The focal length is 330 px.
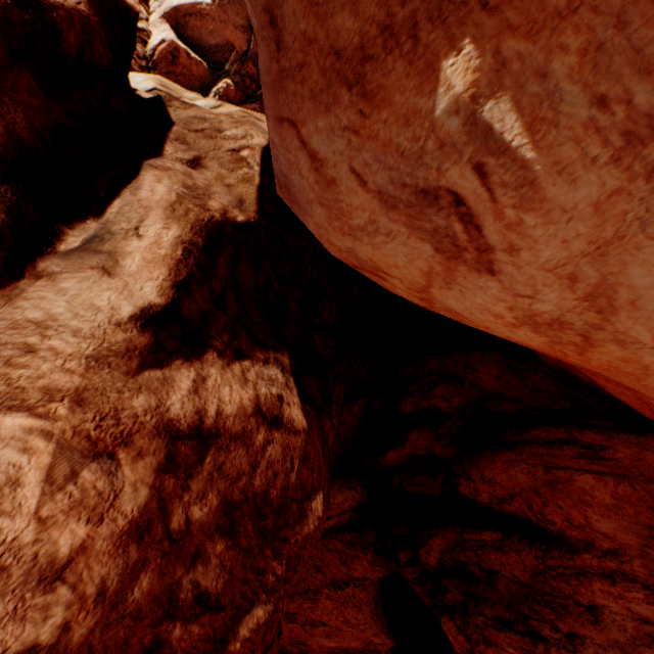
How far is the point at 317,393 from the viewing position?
808 centimetres

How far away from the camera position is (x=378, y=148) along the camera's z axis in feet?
11.3

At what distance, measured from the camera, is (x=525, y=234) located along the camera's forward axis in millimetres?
3059

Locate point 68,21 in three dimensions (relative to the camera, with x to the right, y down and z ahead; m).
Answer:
(-3.91, -4.62, 4.95)

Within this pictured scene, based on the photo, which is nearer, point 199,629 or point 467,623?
point 199,629

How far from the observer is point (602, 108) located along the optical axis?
8.31 ft

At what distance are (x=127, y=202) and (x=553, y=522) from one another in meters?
9.95

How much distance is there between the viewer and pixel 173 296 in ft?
16.4

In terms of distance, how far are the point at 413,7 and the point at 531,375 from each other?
7867 millimetres

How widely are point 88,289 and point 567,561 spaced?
9.44 m

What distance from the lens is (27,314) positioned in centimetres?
405

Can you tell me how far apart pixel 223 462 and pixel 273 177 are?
5892 mm

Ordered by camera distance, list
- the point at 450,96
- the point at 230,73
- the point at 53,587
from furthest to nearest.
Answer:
the point at 230,73 → the point at 53,587 → the point at 450,96

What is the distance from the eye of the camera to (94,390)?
3.88 m

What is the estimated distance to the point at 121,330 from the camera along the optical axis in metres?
4.35

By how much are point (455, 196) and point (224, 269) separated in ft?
13.6

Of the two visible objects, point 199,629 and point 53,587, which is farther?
point 199,629

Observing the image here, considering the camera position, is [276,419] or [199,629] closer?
[199,629]

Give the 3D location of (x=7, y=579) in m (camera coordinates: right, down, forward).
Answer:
(-2.92, 2.31, 2.99)

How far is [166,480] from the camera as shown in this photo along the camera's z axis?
423 cm

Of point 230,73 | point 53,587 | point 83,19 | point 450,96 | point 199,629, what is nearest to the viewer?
point 450,96

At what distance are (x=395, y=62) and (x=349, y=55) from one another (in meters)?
0.62

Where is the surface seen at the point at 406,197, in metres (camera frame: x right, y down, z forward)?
(0.84, -1.38, 3.49)
